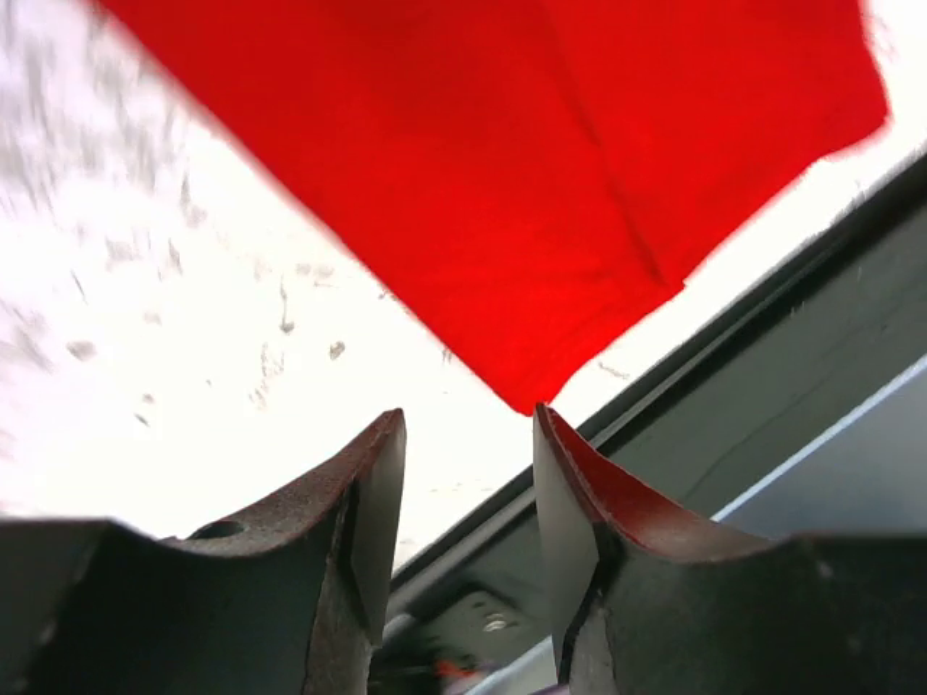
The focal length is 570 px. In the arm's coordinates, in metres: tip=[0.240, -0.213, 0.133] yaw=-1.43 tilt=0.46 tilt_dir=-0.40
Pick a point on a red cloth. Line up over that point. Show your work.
Red cloth: pixel (532, 162)
Spot straight below the gripper: (399, 268)
Error right in the image ~ 0.061 m
Error up in the image ~ 0.043 m
Image right, in the arm's axes = (cos(yaw), sin(yaw)) = (cos(-1.43), sin(-1.43)) = (0.140, -0.990)
Image up, in the arm's axes = (-sin(yaw), cos(yaw)) = (0.990, 0.140)
Move = error right * image right + error up * image up = 0.061 * (0.140, -0.990) + 0.043 * (0.990, 0.140) = (0.051, -0.054) m
Target = tip + move = (0.240, -0.213) + (0.051, -0.054) = (0.291, -0.267) m
Length of the move = sqrt(0.051**2 + (-0.054)**2) = 0.074 m
Already lined up (within 0.02 m)? 0.074 >= 0.02, so no
